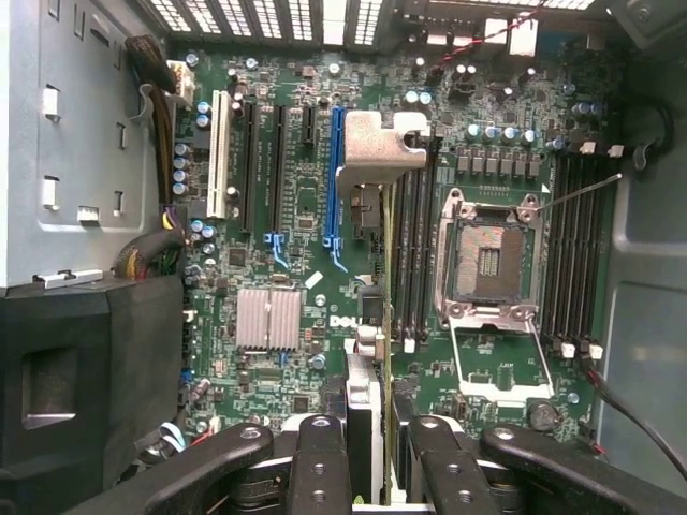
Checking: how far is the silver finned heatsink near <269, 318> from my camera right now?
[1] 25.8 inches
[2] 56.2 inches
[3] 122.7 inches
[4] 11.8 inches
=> [4] 11.8 inches
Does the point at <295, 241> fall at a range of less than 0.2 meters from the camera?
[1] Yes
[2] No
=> [2] No
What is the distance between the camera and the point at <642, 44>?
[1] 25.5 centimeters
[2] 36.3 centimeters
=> [1] 25.5 centimeters
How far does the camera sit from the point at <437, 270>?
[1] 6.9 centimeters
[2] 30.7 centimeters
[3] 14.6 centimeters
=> [2] 30.7 centimeters
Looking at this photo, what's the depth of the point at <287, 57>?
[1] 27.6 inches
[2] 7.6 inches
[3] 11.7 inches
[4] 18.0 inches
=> [3] 11.7 inches
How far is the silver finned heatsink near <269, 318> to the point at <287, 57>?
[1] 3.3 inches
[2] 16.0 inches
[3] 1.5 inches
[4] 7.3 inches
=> [4] 7.3 inches
